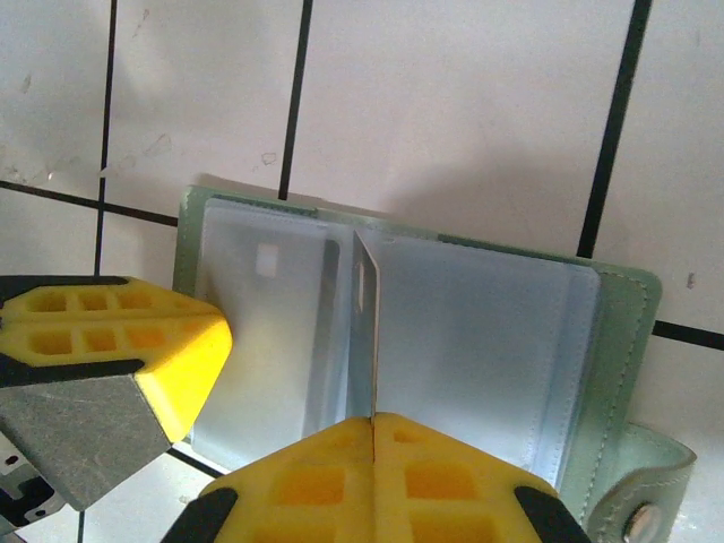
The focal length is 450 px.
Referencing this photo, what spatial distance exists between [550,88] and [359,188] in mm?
62

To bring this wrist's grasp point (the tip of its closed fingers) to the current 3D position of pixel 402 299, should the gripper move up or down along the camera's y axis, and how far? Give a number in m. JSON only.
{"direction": "up", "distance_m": 0.028}

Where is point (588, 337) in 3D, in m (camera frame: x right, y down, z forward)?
(0.058, 0.016, 0.113)

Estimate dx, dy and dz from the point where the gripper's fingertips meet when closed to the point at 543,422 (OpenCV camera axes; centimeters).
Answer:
(4.6, 0.4, 2.4)

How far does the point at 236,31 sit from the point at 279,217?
0.075 m

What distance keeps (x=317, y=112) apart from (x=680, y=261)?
0.115 m

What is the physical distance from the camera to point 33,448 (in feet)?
0.379

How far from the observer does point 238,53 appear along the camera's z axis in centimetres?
16.3

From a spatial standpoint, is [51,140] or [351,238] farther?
[51,140]

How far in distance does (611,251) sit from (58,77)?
0.245 m

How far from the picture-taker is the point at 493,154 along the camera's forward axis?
12.7 centimetres

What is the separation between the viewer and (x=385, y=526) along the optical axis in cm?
5.5

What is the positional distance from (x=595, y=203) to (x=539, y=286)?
0.027 m

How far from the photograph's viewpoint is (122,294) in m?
0.150

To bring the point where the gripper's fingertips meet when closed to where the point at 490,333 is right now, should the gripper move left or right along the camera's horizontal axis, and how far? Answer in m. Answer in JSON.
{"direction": "right", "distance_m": 0.033}

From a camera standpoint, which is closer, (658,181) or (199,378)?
(658,181)

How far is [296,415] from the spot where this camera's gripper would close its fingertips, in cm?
6.4

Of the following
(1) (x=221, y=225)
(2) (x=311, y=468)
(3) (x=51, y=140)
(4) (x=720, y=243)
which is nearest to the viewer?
(2) (x=311, y=468)

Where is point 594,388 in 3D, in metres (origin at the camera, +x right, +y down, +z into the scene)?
(0.060, 0.029, 0.114)

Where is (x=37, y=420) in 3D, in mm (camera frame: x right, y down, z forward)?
(-82, 36, 112)

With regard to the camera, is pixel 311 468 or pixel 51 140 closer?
pixel 311 468

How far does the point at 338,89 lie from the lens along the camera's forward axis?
0.147 meters

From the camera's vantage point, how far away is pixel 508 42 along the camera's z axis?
12.3 centimetres

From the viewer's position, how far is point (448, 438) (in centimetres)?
7.8

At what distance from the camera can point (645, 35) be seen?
0.110 metres

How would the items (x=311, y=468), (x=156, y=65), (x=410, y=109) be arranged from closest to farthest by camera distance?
(x=311, y=468)
(x=410, y=109)
(x=156, y=65)

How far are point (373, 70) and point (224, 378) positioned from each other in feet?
0.390
